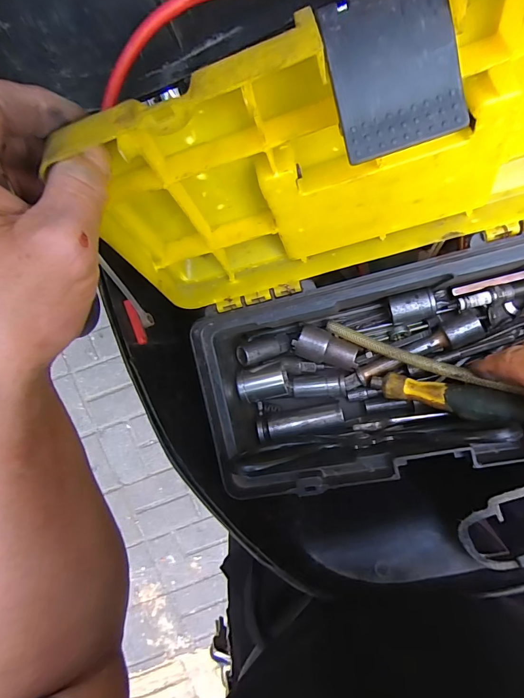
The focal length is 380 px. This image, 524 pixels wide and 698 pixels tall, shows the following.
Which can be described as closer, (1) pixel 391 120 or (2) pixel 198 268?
(1) pixel 391 120

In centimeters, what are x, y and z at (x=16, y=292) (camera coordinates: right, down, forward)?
(-9.1, -2.1, 14.0)

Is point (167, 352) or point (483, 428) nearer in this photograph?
point (483, 428)

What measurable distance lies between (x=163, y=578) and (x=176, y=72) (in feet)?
4.475

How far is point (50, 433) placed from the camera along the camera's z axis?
0.185 metres

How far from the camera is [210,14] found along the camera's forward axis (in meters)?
0.243

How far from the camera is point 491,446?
0.850ft

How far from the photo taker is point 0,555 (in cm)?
17.7

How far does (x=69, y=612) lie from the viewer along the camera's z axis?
0.202m

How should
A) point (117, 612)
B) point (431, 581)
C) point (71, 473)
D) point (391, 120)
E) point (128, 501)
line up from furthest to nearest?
point (128, 501) → point (431, 581) → point (117, 612) → point (71, 473) → point (391, 120)

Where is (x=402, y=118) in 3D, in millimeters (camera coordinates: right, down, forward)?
(53, -86, 142)

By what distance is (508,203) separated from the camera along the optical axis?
23.6cm

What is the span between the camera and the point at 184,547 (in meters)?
1.246

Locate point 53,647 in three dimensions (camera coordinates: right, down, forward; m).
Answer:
(-0.109, 0.157, 0.198)

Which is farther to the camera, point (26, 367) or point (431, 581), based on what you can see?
point (431, 581)

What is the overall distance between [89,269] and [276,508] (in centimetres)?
26.4

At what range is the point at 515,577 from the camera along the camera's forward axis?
0.868ft

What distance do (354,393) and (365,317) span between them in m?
0.069

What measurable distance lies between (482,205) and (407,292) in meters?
0.085

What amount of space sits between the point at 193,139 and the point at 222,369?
0.549 feet

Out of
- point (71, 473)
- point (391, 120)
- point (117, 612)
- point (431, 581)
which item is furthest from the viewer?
point (431, 581)

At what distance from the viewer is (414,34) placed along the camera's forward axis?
135 millimetres

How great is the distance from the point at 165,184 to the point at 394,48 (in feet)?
0.377
